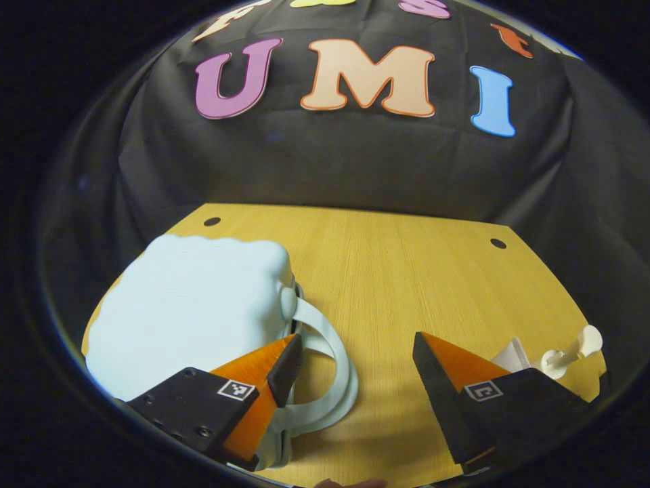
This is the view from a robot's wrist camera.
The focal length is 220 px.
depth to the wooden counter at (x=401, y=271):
39.6 cm
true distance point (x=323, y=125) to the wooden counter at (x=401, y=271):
44.7 cm
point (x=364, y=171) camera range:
55.9 cm
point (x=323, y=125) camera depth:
48.4 cm
